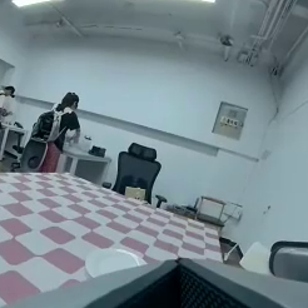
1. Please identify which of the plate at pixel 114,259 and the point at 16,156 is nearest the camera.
The plate at pixel 114,259
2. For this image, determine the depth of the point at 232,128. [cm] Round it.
281 centimeters
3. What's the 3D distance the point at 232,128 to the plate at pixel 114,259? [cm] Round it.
282 centimeters
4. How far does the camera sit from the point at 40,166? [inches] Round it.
86 inches
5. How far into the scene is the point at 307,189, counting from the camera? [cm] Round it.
131 centimeters
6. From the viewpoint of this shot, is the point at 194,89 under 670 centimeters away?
Yes
